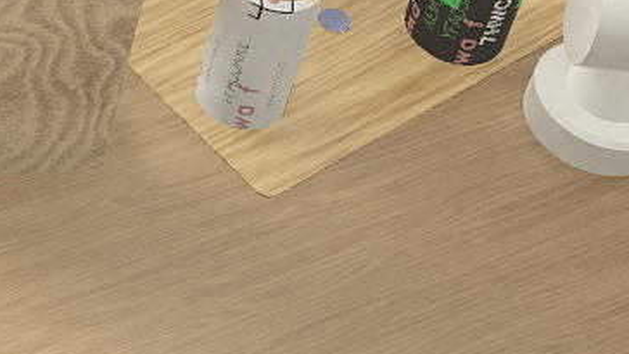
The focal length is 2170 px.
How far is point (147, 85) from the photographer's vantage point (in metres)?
1.484

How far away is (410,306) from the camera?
1.408 metres

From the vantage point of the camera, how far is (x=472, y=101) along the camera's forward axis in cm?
154.8

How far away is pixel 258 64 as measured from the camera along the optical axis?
142.1cm

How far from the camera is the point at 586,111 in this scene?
4.977 feet

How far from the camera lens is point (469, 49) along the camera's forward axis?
1.548 metres

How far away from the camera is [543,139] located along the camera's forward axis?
1.527 metres

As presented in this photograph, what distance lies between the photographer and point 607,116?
1513 millimetres

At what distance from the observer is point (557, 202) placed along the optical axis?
1501 mm
